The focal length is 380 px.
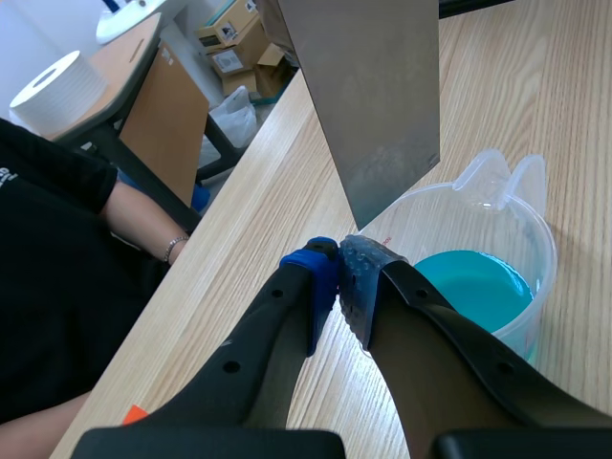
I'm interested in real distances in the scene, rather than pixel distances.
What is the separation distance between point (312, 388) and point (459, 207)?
0.500 feet

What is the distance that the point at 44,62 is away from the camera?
1.82 metres

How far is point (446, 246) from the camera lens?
0.751 feet

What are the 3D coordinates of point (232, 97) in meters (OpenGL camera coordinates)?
(-0.363, 0.676, -1.803)

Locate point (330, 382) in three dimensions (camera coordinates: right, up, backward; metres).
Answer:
(0.015, -0.097, -0.252)

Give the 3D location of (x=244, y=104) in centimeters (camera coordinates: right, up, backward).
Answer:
(-31.3, 64.9, -183.3)

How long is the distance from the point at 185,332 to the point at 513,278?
27.0 cm

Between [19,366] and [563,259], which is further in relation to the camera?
[19,366]

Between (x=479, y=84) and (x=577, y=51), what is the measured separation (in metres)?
0.08

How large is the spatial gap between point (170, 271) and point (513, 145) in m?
0.35

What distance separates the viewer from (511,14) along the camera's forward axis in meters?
0.41

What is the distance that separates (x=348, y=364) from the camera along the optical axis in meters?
0.25

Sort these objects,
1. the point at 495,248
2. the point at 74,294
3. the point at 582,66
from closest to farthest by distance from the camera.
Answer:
the point at 495,248
the point at 582,66
the point at 74,294

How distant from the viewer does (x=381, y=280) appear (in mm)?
102

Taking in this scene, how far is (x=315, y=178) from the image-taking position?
1.273 ft

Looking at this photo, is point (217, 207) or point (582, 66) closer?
point (582, 66)

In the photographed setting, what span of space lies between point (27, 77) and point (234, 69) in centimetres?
96.3

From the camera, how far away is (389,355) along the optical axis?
100 mm

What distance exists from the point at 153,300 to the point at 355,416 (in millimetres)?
251

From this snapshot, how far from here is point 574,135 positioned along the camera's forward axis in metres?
0.28

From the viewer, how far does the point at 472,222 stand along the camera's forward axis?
0.20m

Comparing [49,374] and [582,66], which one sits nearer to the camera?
[582,66]

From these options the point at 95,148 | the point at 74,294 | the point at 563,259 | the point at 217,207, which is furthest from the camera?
the point at 95,148
